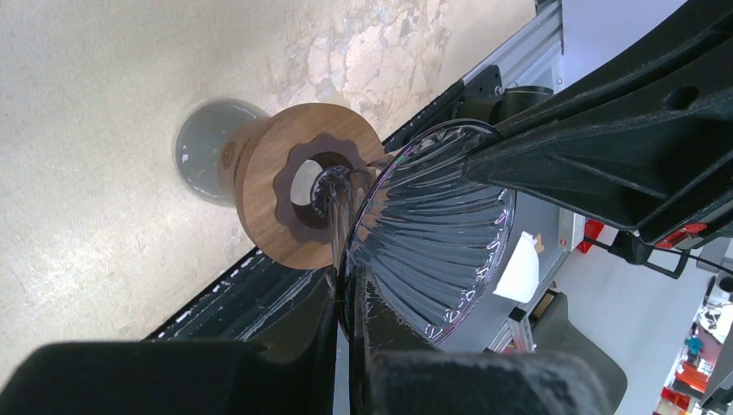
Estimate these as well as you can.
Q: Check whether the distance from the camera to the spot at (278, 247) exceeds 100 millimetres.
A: Yes.
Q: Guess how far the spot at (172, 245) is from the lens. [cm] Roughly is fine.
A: 31 centimetres.
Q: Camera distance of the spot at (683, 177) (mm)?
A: 139 millimetres.
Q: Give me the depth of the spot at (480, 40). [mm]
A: 502 millimetres.
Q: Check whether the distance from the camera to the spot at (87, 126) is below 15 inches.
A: Yes.
